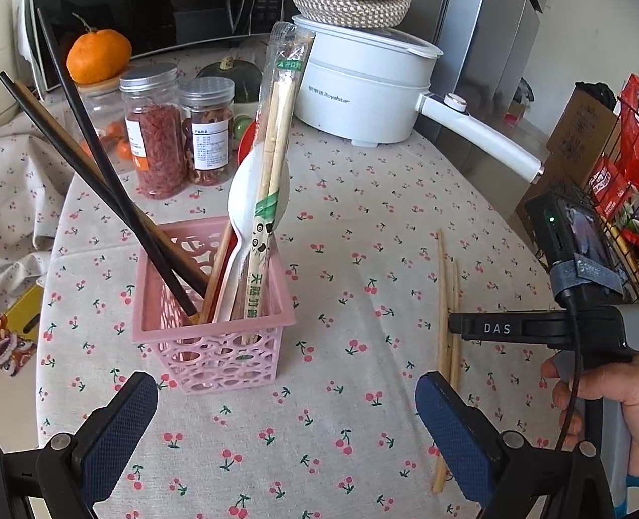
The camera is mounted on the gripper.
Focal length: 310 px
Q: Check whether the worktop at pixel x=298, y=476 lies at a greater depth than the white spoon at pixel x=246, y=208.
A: Yes
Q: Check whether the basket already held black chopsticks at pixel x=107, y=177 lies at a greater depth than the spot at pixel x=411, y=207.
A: No
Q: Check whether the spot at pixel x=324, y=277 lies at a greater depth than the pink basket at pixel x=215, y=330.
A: Yes
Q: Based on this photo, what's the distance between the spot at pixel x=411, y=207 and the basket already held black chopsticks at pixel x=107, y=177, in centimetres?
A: 34.6 cm
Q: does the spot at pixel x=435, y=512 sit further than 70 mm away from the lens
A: Yes
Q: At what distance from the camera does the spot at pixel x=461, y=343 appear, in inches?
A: 10.4 in
